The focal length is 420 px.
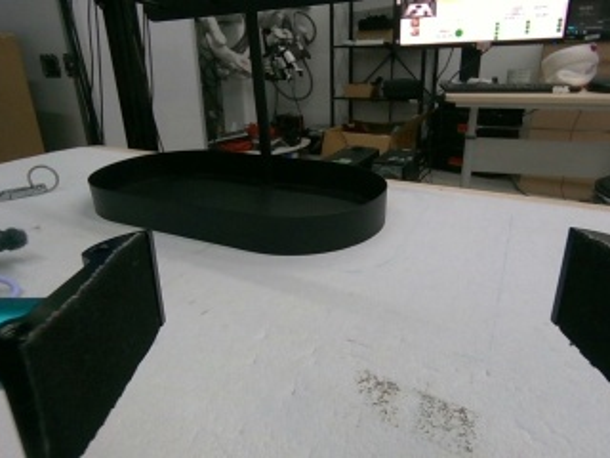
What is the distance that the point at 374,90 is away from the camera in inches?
120.74

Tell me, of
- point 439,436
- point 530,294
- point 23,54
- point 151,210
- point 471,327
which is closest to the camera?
point 439,436

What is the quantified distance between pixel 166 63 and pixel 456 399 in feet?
8.568

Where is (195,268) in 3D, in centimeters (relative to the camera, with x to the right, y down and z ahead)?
(-7.5, 2.7, 28.6)

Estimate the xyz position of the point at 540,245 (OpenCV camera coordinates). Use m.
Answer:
(0.175, 0.012, 0.303)

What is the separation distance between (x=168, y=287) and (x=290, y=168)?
0.710ft

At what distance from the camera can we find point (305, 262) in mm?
289

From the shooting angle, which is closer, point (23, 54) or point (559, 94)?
point (559, 94)

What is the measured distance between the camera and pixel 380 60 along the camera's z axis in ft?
10.737

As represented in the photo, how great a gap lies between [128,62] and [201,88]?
1381mm

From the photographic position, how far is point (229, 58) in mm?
2772

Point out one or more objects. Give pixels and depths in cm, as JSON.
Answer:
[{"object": "dark speckled stain", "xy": [424, 405], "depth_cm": 16.9}]

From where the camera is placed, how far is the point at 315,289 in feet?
0.836

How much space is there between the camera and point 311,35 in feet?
10.775

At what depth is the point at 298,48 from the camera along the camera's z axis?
313.3cm

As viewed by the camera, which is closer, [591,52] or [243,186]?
[243,186]

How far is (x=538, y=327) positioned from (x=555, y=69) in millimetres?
1648

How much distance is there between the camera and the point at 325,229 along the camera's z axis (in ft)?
0.961
